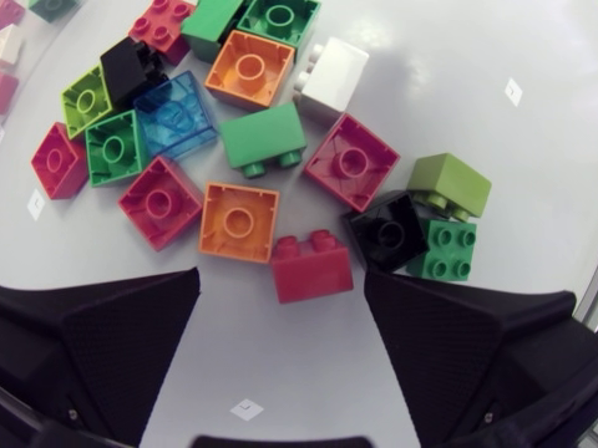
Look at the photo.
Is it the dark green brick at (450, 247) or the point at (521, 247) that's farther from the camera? the point at (521, 247)
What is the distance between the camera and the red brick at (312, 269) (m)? 0.113 meters
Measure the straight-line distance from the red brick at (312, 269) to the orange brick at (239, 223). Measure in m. 0.038 meters
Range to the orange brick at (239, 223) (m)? 0.123 meters
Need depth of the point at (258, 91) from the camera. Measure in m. 0.124 meters
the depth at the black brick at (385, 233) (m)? 0.130 meters
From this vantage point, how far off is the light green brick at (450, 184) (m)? 0.113 meters
